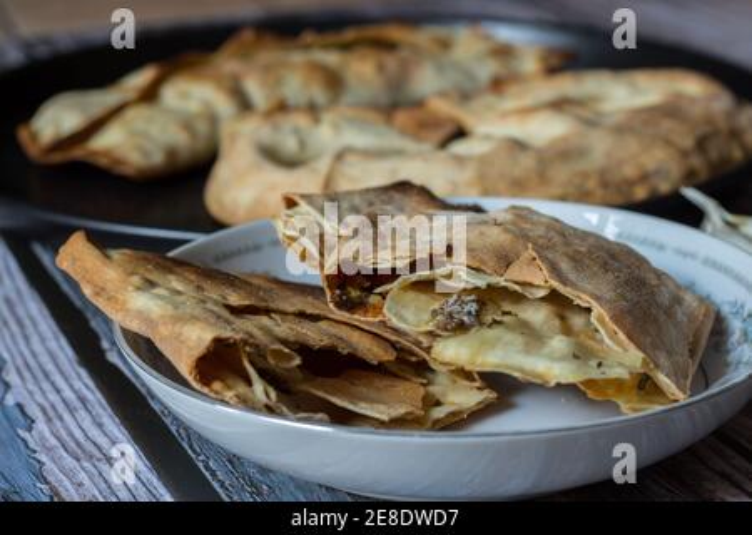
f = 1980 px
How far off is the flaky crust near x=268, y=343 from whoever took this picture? About 21.5 inches.
